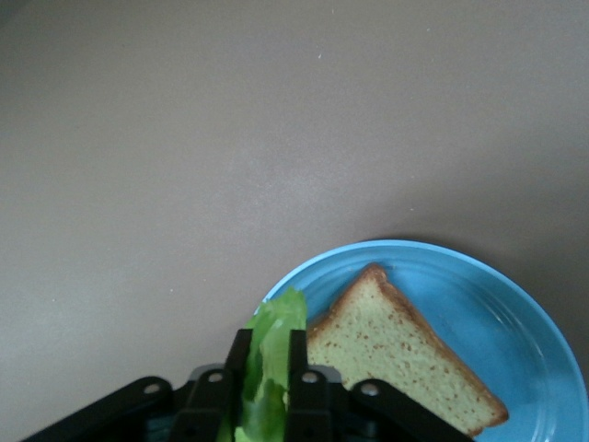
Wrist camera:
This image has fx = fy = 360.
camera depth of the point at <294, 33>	23.7 cm
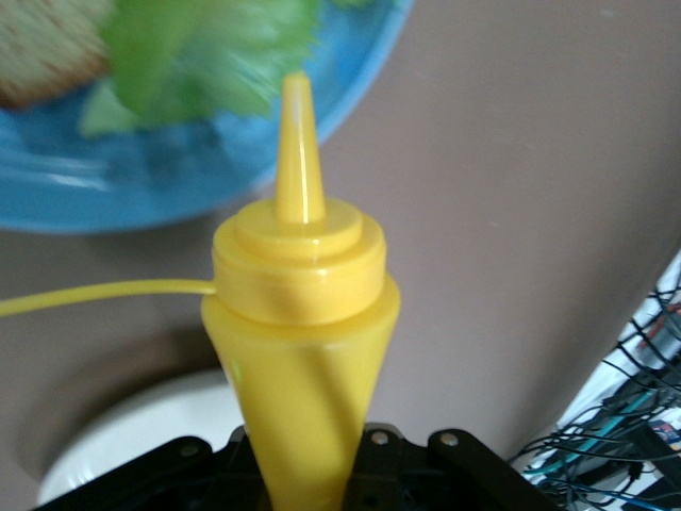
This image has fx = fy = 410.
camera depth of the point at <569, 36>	19.4 cm
